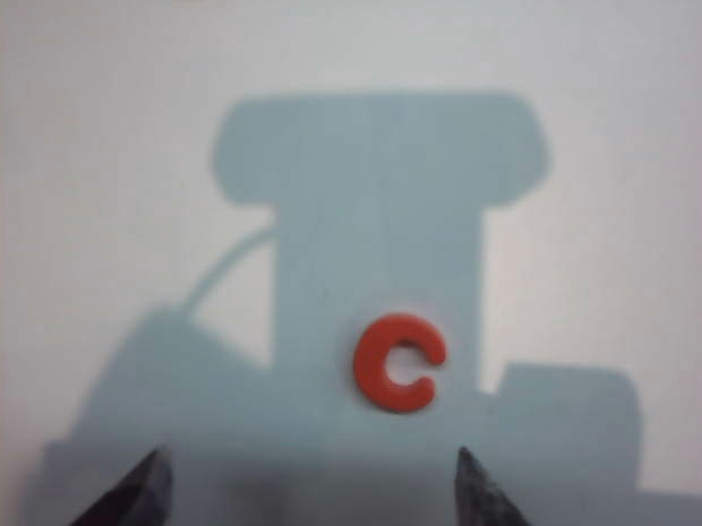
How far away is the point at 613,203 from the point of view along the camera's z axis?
0.402 ft

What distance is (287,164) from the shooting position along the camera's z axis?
0.446 feet

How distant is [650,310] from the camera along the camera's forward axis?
122mm

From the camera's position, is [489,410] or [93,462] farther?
[93,462]

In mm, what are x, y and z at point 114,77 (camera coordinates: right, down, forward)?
(-65, -51, 143)

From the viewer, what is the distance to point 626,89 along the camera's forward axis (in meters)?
0.121

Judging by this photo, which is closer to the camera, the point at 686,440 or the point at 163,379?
the point at 686,440

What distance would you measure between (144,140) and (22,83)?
0.042 meters

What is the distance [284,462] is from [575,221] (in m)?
0.098

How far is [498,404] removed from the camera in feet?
0.425

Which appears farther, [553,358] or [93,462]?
[93,462]

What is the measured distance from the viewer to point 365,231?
0.133m

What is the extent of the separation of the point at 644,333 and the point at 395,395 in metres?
0.062

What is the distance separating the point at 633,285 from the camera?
0.403 ft

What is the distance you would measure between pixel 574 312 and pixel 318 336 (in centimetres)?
6.5

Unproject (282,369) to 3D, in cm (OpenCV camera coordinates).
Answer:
(-1.8, 2.9, 13.9)

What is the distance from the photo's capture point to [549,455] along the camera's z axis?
0.420 ft

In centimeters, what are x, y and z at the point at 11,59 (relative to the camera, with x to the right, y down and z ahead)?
(-9.7, -5.8, 14.9)

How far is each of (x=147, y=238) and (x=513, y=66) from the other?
0.106m

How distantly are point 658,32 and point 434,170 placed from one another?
6.0 centimetres

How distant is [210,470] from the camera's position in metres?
0.144
